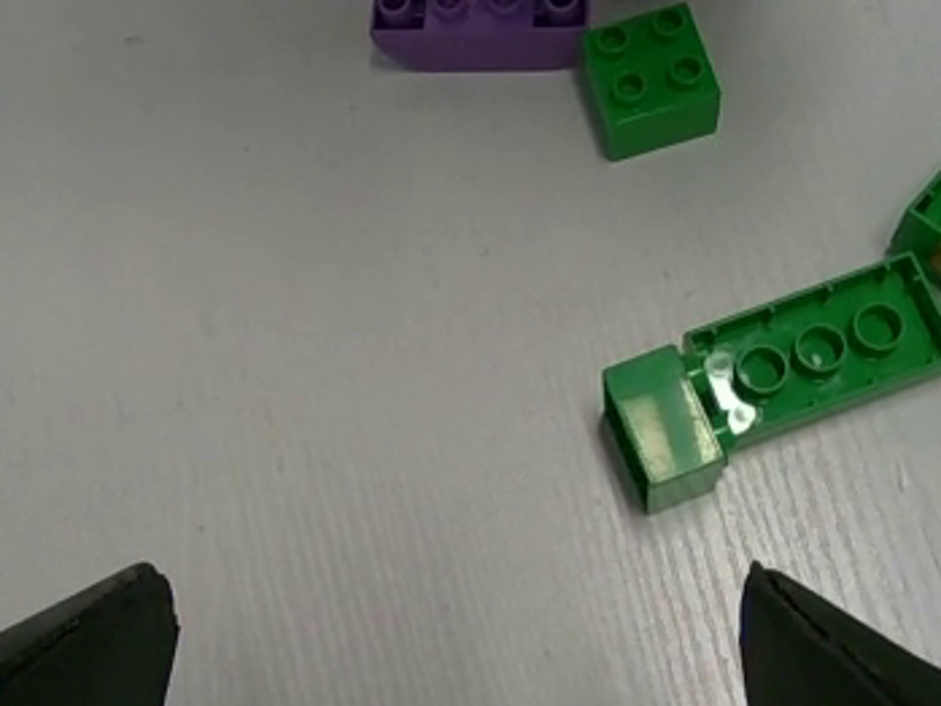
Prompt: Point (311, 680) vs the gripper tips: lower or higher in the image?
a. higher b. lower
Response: b.

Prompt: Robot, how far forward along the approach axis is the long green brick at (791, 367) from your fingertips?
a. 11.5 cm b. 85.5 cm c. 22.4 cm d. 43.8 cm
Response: a.

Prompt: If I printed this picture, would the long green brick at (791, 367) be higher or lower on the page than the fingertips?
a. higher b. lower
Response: a.

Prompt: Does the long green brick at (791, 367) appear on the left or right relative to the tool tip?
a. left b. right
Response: b.

